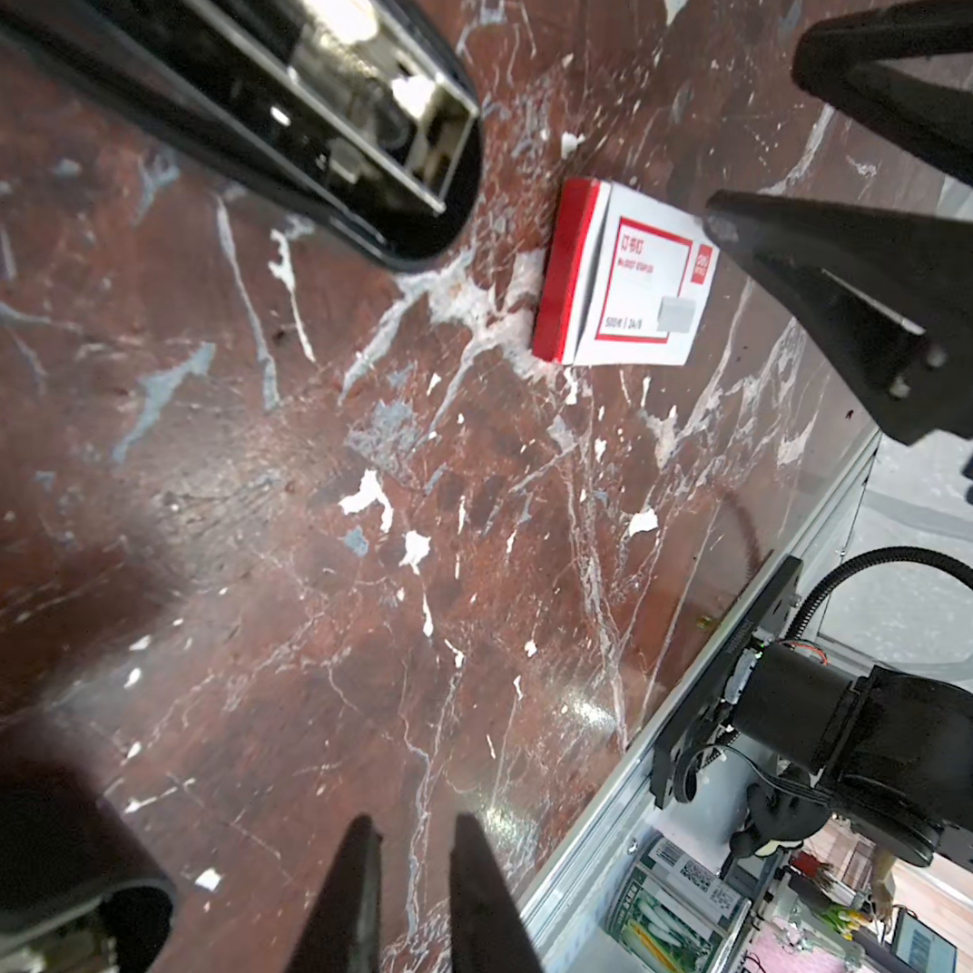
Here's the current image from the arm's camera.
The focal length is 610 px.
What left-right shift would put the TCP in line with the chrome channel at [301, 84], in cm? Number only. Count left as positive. 1.1
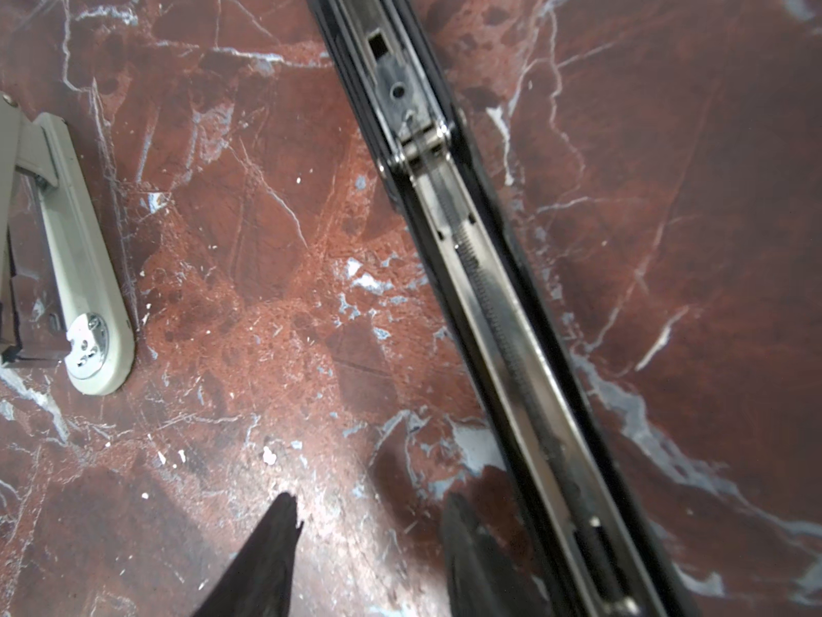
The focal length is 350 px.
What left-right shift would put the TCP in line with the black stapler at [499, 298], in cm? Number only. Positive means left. -3.5
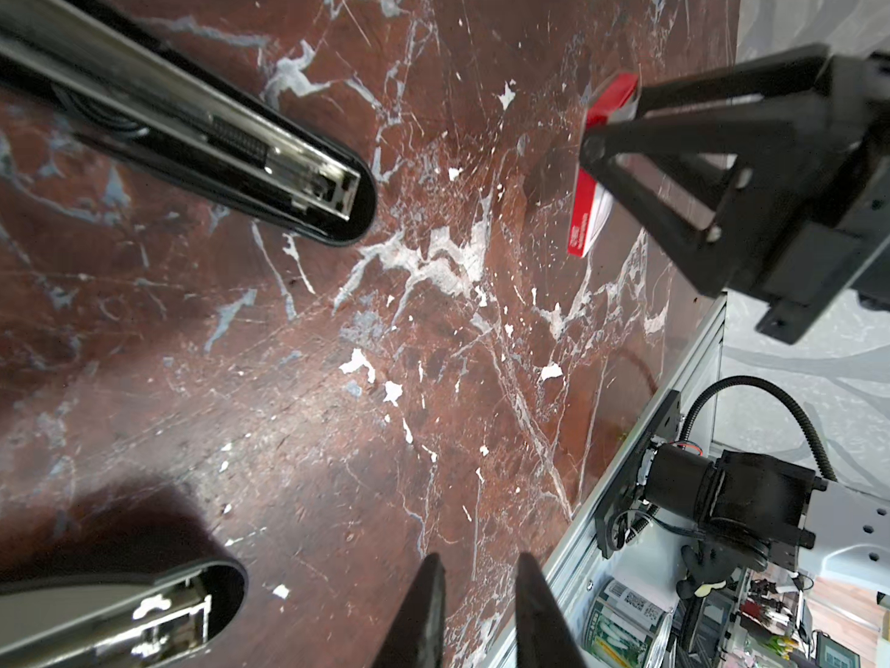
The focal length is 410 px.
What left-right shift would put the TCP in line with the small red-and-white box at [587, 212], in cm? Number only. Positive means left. -5.4
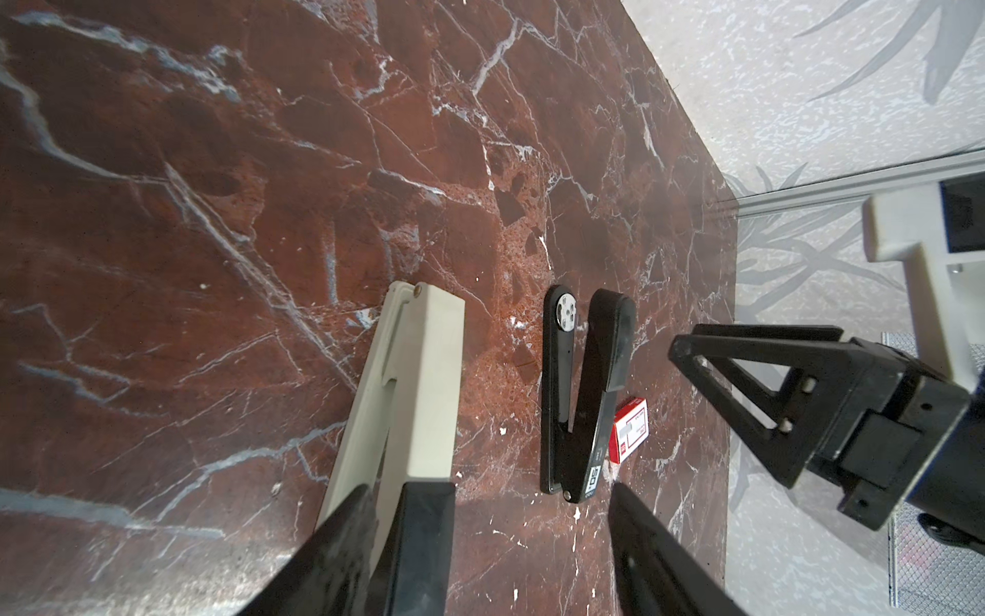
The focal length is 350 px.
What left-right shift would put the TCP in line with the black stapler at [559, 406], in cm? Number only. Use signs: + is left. -5.8
